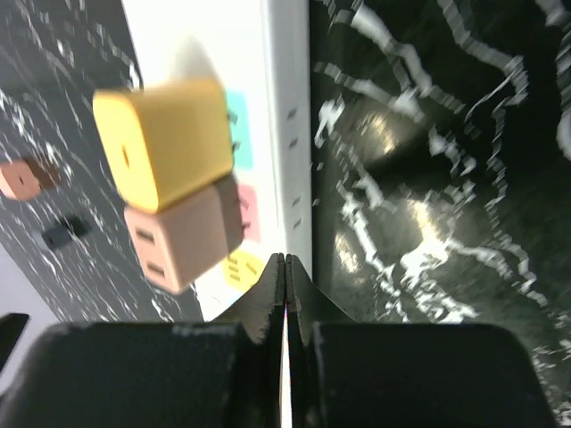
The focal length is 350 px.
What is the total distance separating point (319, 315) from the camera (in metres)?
0.083

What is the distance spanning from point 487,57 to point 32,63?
0.332m

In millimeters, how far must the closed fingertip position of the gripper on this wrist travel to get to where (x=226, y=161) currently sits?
51

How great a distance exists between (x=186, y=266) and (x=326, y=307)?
0.079m

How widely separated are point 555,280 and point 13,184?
49.6 centimetres

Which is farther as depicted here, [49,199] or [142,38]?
[49,199]

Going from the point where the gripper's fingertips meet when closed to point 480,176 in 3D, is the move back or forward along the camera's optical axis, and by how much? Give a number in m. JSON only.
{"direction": "back", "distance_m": 0.019}

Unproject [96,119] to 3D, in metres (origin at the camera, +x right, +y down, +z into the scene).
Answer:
(-0.069, -0.036, 0.125)

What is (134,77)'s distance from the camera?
0.714ft

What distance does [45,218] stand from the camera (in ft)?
1.522

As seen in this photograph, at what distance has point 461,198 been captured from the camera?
139mm

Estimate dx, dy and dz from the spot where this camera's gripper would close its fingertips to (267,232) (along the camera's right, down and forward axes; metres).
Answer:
(-0.009, -0.012, 0.019)

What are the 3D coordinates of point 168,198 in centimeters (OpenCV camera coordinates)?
(-4.6, -0.7, 13.3)

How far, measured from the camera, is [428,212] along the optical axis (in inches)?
5.88

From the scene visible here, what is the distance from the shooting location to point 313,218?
189 mm

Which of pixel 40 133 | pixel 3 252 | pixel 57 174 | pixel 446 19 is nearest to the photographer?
pixel 446 19

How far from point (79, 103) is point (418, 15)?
260mm

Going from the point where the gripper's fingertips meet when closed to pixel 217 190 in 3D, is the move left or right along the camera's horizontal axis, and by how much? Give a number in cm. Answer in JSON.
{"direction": "left", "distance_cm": 3.0}

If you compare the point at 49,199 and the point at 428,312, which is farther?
the point at 49,199

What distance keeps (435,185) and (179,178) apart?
4.03 inches

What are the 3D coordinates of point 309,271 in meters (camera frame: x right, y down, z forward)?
(0.011, 0.031, 0.200)

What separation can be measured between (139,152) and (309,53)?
0.260 ft

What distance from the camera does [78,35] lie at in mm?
229

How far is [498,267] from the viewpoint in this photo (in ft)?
0.471

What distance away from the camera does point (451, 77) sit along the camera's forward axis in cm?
12.0

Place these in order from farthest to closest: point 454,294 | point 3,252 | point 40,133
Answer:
point 3,252
point 40,133
point 454,294

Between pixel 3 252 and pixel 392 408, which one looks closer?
pixel 392 408
